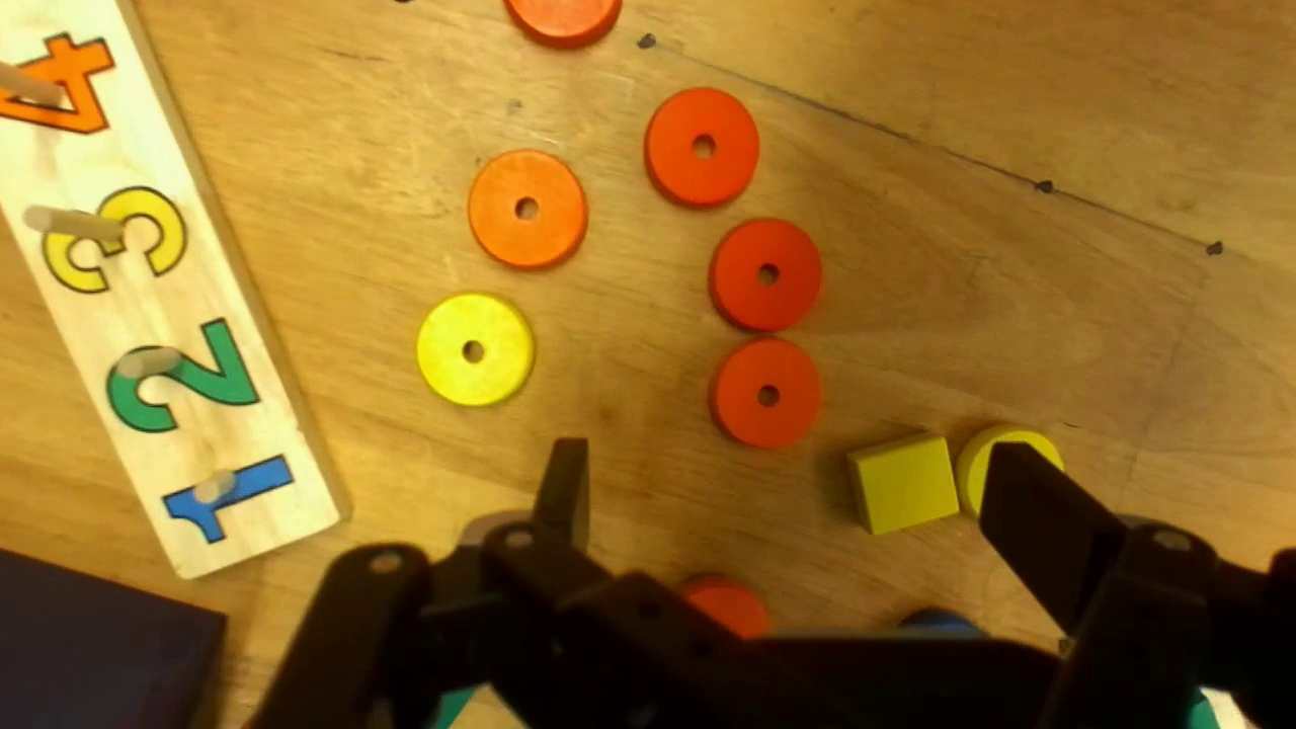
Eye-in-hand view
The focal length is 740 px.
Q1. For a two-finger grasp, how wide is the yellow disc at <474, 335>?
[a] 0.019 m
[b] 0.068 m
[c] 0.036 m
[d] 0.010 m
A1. [c] 0.036 m

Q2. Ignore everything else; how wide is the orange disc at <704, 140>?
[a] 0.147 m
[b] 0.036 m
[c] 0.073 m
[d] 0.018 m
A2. [b] 0.036 m

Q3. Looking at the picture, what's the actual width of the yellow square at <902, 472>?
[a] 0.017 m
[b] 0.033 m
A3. [b] 0.033 m

